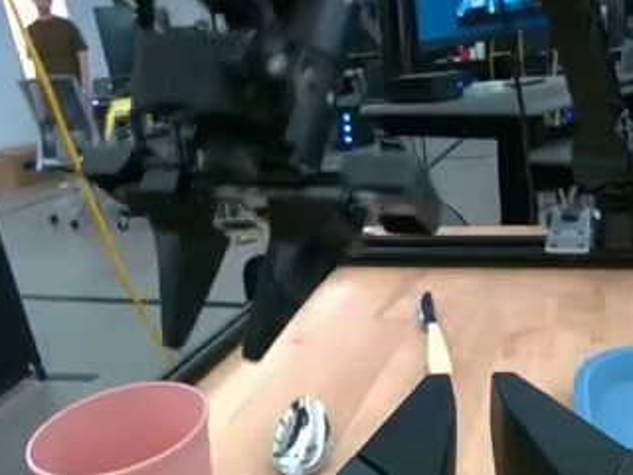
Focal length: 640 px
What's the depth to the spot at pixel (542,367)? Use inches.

Its depth is about 20.6 in.

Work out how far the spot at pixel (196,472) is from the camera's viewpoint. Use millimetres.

The camera is 309 mm from the spot at pixel (196,472).

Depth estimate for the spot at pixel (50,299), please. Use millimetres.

Maybe 3885 mm.

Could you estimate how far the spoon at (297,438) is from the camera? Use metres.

0.443 m, roughly.

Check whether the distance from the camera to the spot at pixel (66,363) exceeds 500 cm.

No

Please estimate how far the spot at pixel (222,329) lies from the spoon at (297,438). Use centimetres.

My estimate is 23.5 cm.

